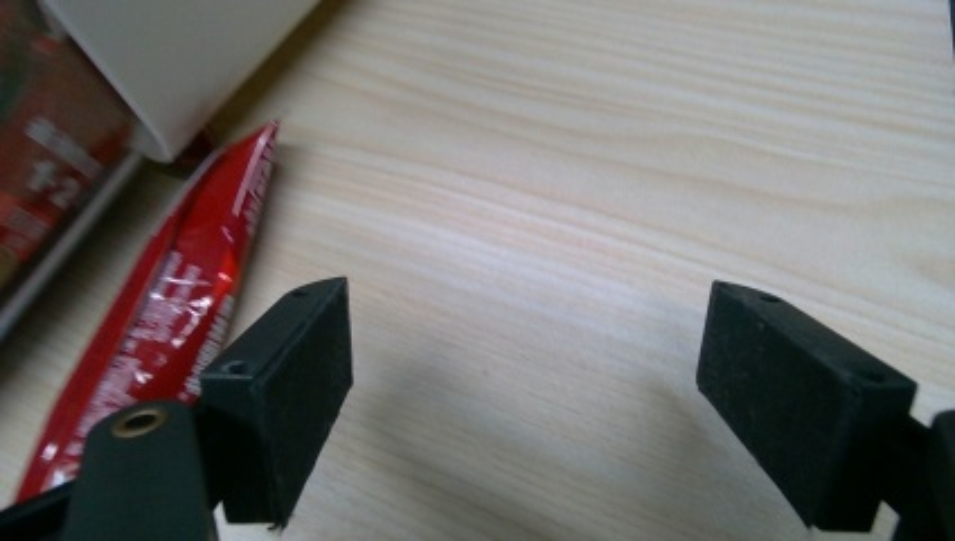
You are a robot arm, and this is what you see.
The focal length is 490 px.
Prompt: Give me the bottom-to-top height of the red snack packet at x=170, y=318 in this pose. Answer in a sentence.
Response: The red snack packet at x=170, y=318 rises 0.6 in from the table.

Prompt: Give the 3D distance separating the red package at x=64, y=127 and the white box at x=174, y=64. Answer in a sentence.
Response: distance from the red package at x=64, y=127 to the white box at x=174, y=64 is roughly 1.1 in

